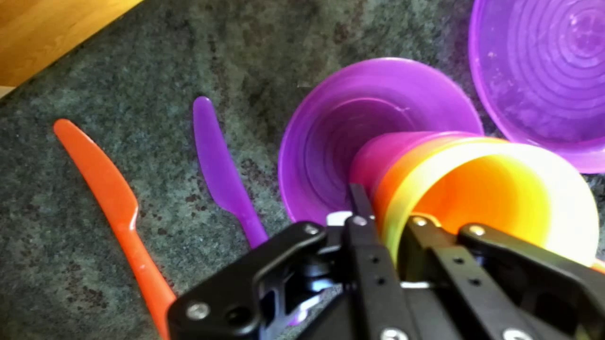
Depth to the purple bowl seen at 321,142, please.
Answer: 22.8 cm.
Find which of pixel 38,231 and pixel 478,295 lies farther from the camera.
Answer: Pixel 38,231.
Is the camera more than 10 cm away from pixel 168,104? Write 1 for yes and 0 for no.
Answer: 1
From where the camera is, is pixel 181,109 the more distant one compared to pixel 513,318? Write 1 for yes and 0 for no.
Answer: 1
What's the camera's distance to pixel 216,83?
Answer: 22.3 cm.
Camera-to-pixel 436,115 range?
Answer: 21.3 cm.
